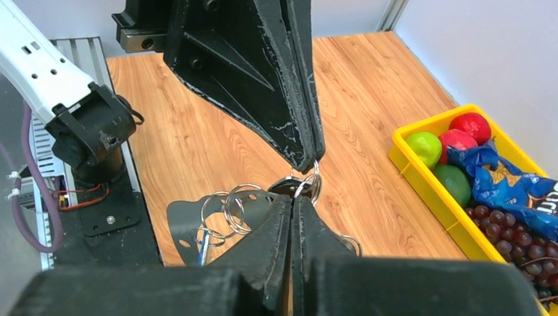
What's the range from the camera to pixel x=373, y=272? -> 0.033 metres
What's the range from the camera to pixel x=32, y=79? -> 0.371 metres
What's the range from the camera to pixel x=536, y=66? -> 0.653 metres
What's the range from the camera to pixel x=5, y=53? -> 0.361 metres
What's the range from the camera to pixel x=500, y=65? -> 0.715 metres
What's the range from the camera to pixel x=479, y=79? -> 0.761 metres
